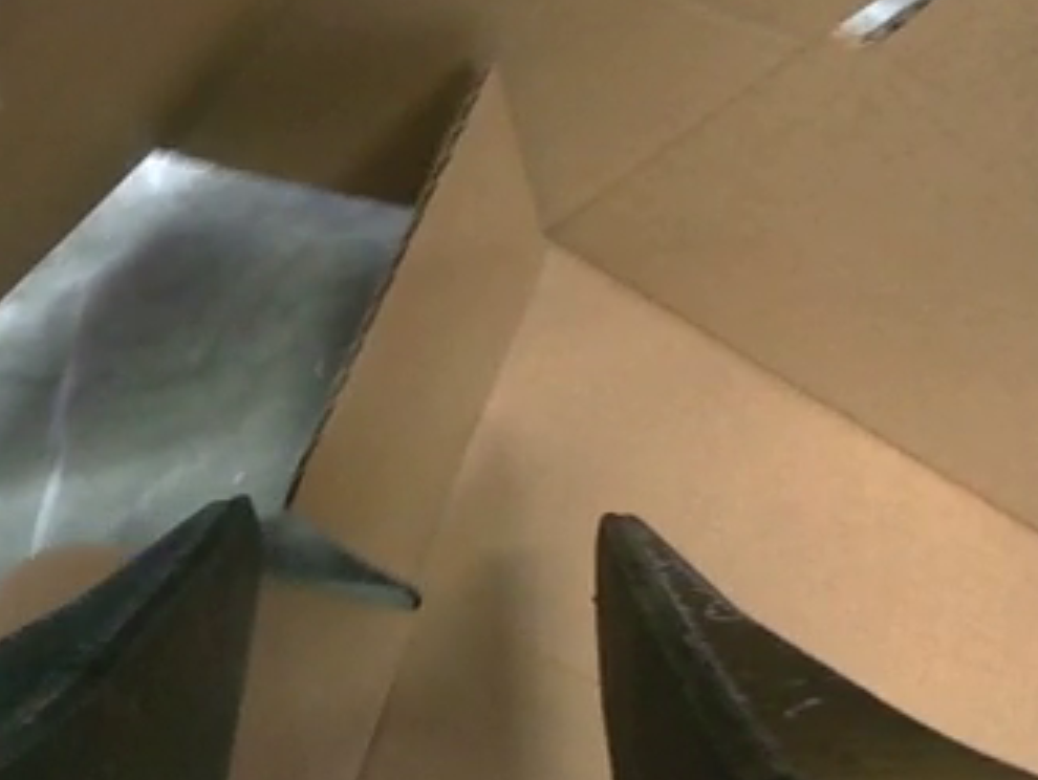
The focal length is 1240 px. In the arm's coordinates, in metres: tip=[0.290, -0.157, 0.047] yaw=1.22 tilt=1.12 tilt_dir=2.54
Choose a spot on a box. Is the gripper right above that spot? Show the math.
Box: at (1023, 334)
Going straight down, the gripper lands at: (375, 543)
Offset right in the picture ≈ 0.093 m
Offset up in the picture ≈ 0.033 m
Picture right, in the arm's axes = (cos(yaw), sin(yaw)) = (cos(1.22), sin(1.22)) = (0.344, 0.939)
Picture up, in the arm's axes = (-sin(yaw), cos(yaw)) = (-0.939, 0.344)
Move = offset right * picture right + offset up * picture up = 0.093 * (0.344, 0.939) + 0.033 * (-0.939, 0.344) = (0.001, 0.099) m
New position = tip + move = (0.290, -0.157) + (0.001, 0.099) = (0.291, -0.058) m
Distance to move = sqrt(0.001^2 + 0.099^2) = 0.099 m
Lined up (within 0.02 m)? 0.099 >= 0.02, so no
